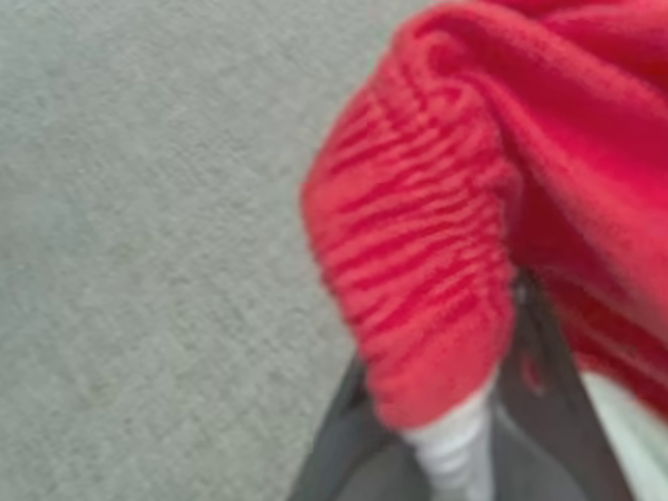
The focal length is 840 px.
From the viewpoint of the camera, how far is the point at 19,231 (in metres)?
0.209

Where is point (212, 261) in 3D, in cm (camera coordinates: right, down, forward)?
(-2.6, 0.2, 18.3)

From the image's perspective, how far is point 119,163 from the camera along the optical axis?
21.7 centimetres

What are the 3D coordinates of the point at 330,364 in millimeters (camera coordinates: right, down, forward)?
(-1, 21, 154)

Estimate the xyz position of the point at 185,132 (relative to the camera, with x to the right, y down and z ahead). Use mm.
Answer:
(-37, -30, 218)

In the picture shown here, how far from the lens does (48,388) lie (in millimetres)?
173

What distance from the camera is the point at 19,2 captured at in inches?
11.68

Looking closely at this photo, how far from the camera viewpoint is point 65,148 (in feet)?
0.747

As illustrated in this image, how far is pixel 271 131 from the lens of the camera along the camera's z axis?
21.0 centimetres

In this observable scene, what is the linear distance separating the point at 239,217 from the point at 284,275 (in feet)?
0.075

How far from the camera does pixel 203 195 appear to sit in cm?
19.9

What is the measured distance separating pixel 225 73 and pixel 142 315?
0.083 metres

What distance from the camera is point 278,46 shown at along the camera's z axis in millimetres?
238

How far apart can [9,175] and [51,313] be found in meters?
0.055

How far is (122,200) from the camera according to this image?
0.676 ft
